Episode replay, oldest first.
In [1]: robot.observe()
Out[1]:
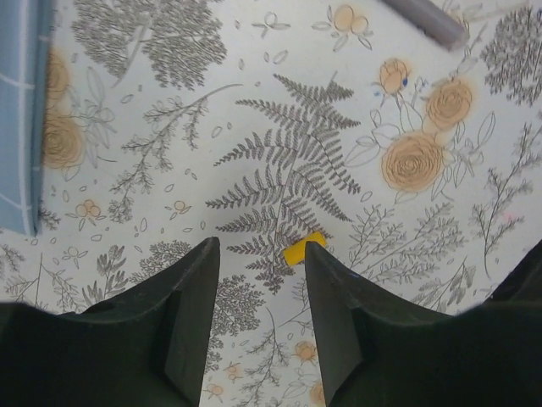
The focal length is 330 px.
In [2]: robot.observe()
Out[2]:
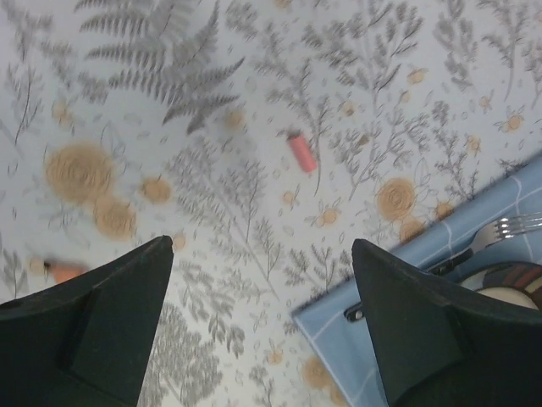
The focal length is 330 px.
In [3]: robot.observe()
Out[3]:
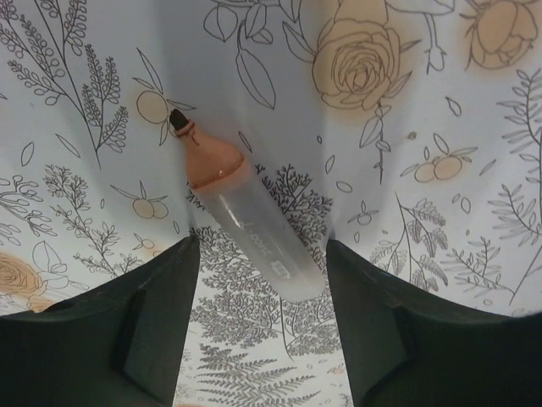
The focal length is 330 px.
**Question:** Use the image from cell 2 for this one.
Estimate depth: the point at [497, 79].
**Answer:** 301 millimeters.

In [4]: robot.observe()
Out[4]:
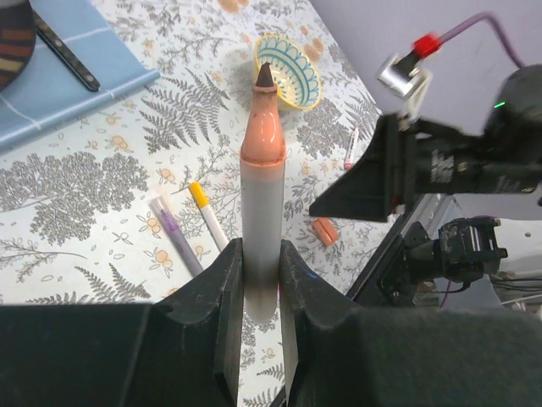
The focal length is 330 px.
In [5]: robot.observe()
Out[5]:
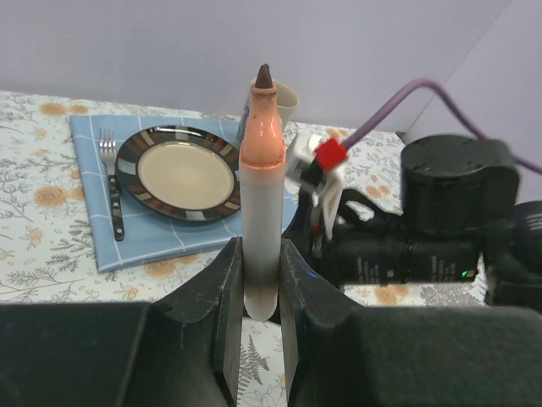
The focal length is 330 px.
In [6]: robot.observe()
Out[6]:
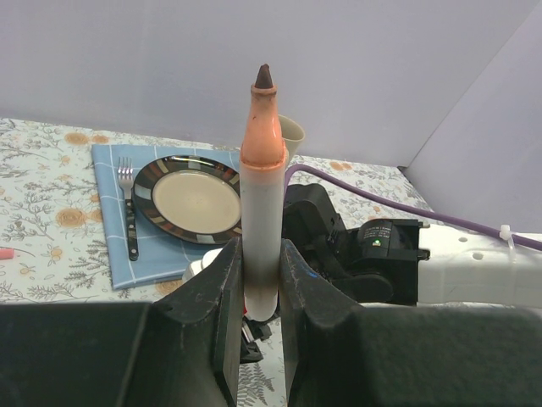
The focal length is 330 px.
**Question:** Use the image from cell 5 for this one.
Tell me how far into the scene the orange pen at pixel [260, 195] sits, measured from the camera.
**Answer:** 103 millimeters.

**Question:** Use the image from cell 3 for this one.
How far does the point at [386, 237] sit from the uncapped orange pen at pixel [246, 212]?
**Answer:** 66 millimeters.

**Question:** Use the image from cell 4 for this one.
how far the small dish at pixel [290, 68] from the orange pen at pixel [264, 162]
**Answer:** 473 millimeters.

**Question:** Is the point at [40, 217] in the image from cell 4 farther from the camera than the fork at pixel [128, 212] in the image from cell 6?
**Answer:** No.

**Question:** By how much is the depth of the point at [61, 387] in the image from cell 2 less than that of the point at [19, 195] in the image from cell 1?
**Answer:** 148 millimeters.

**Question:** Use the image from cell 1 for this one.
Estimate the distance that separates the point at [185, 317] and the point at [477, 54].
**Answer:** 214 millimeters.

